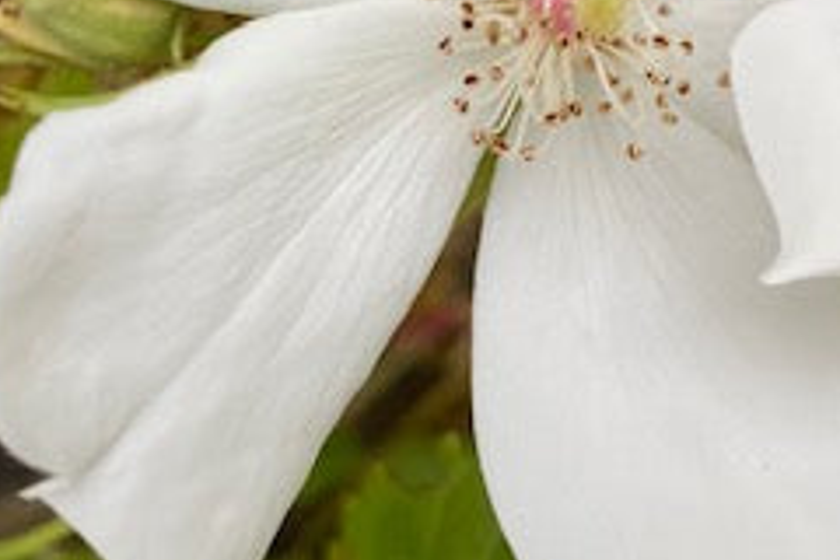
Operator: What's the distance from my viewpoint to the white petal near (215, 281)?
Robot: Around 22.0 cm
